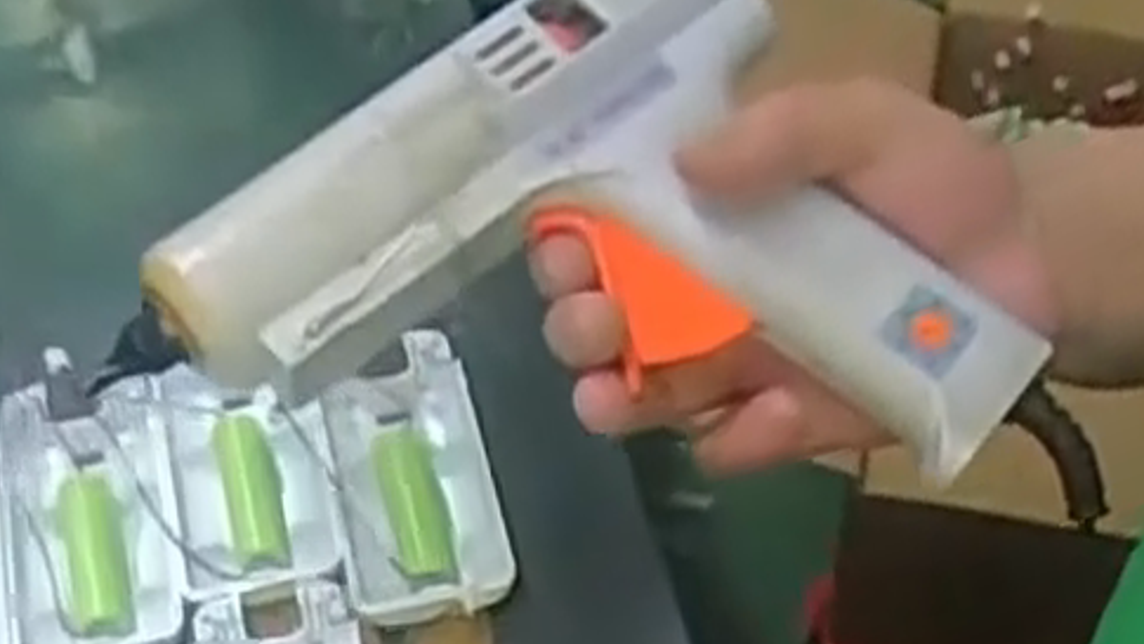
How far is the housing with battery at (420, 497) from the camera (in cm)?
49.7
